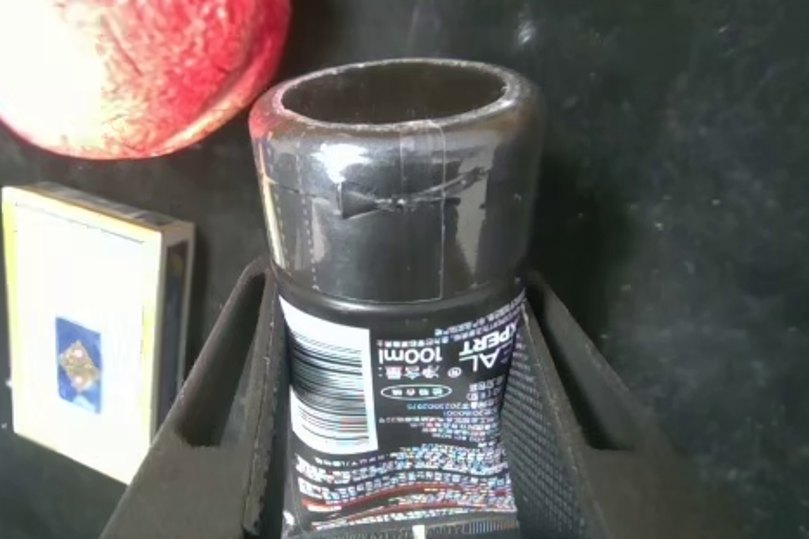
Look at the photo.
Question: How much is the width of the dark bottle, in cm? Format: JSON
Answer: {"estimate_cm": 4.7}

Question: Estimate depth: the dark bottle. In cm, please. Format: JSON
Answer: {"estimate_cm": 9.0}

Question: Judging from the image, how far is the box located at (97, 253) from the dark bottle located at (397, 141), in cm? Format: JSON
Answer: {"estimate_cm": 11.9}

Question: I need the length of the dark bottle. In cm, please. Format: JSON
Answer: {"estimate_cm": 10.8}

